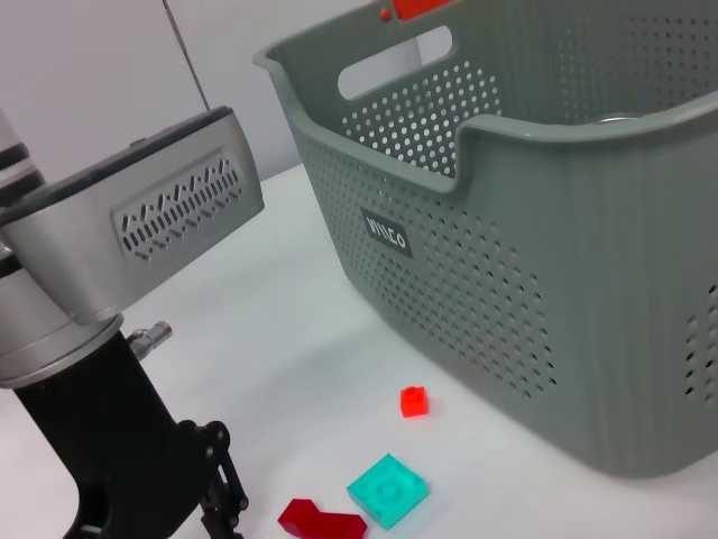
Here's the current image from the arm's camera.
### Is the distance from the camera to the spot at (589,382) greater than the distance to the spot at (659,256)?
Yep.

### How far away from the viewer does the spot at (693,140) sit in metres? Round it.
0.23 m, roughly.

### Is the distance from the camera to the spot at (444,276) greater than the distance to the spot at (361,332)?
Nope.

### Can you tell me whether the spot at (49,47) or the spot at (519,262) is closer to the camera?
The spot at (519,262), I think.

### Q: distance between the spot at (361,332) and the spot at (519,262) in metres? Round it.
Estimated: 0.22 m.

